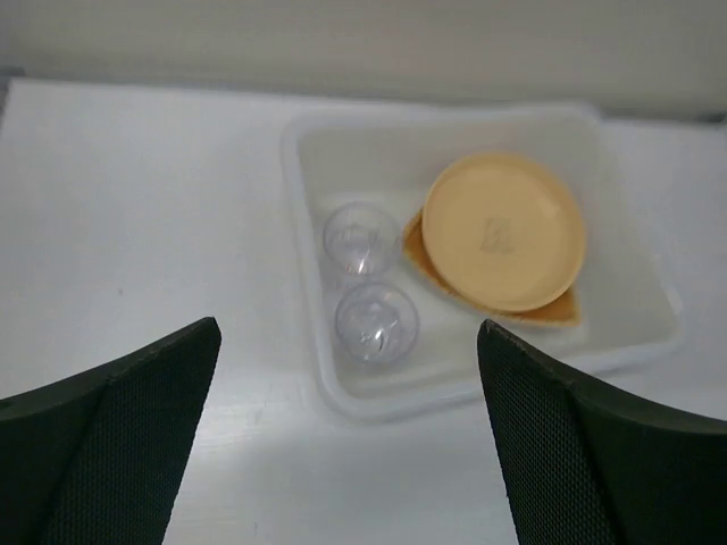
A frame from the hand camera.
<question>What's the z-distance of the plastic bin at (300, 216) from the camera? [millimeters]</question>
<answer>417 mm</answer>
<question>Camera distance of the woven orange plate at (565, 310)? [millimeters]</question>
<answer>512 mm</answer>
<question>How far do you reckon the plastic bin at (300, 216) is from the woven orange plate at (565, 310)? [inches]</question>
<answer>12.6 in</answer>
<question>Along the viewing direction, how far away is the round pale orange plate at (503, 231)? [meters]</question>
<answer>0.561 m</answer>
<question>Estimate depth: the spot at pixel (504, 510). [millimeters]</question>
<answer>479 mm</answer>
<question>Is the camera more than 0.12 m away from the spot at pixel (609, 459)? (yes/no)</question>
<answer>No</answer>
